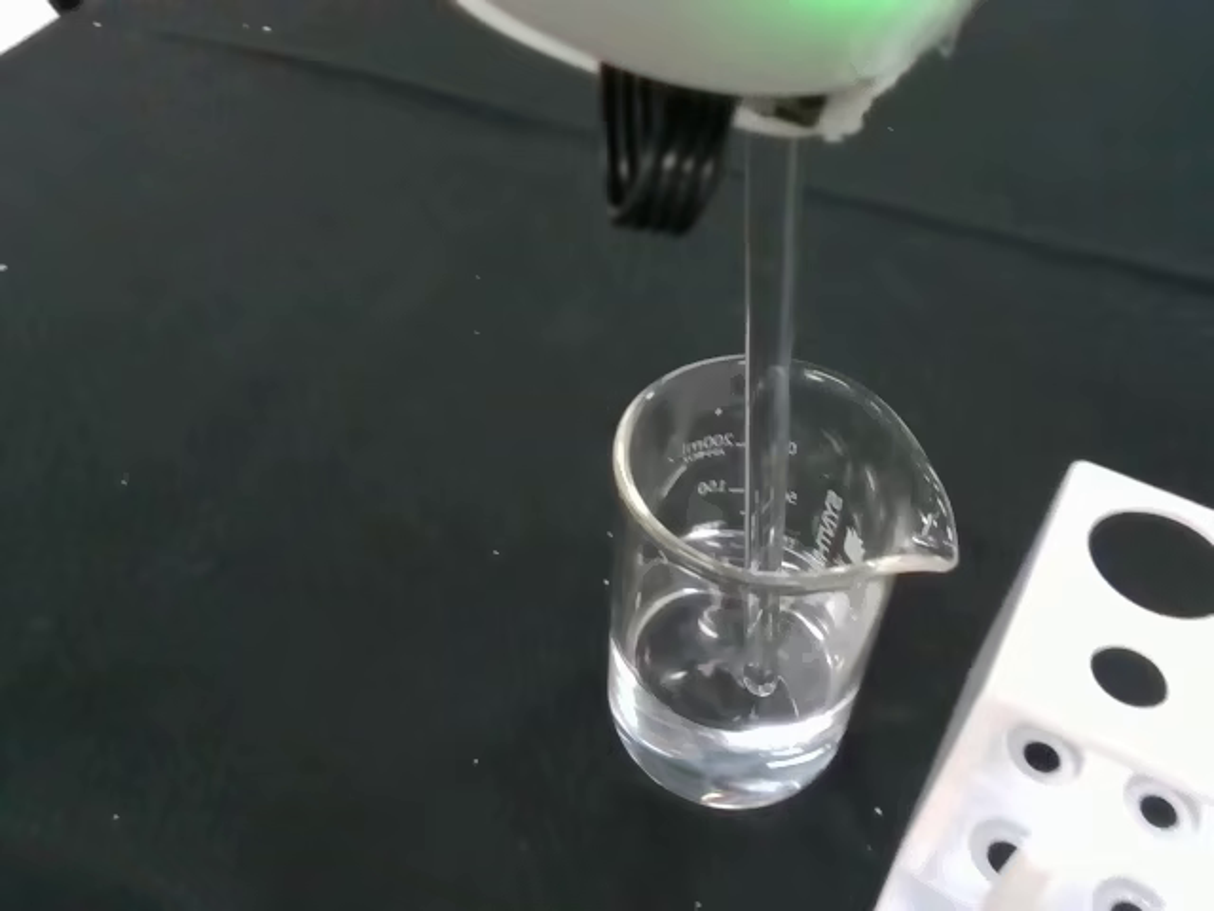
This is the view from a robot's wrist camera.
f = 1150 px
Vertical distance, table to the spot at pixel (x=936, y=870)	32 mm.
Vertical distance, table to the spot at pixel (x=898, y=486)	85 mm.
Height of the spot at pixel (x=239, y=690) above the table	0 mm.
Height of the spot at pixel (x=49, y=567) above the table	0 mm.
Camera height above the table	277 mm.
